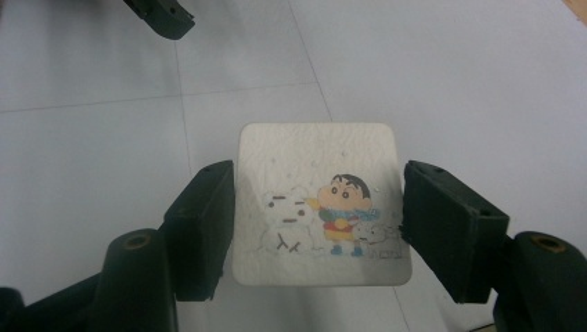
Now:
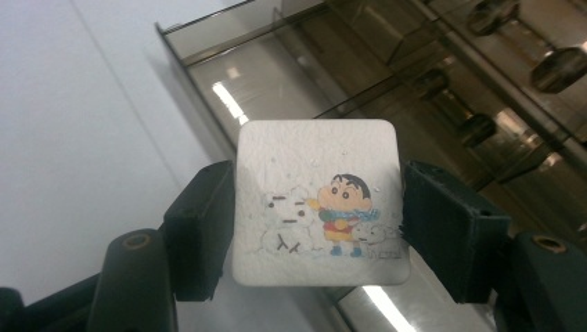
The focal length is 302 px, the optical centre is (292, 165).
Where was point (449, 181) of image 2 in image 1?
on the gripper
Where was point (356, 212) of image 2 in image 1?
moved
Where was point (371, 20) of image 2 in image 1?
out of view
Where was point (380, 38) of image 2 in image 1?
out of view
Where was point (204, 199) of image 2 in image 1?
on the gripper
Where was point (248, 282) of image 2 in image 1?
moved
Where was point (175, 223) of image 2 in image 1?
on the gripper
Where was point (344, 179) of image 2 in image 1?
moved
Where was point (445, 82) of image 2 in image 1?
out of view
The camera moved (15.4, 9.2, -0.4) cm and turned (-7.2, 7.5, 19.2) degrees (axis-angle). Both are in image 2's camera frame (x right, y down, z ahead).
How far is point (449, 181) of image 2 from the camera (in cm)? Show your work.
Match in image 1: it moves with the camera, so can't triangulate
Depth ≈ 7.7 cm
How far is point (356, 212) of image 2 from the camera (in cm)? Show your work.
Match in image 1: it moved, so can't triangulate
Depth ≈ 8.6 cm
